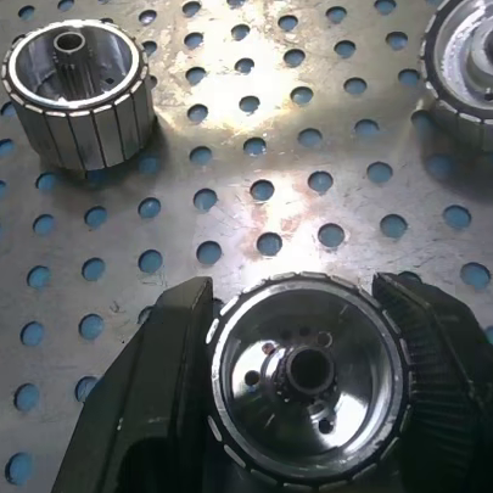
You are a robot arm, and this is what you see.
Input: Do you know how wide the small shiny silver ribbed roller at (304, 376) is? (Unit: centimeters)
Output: It measures about 3.7 centimeters.
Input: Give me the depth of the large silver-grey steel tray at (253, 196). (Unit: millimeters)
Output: 130 millimeters from the camera.
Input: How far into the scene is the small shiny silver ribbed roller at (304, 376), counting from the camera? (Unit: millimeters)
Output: 86 millimeters, roughly.
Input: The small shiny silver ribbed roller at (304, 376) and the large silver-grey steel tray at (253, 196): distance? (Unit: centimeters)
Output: Approximately 5.8 centimeters.
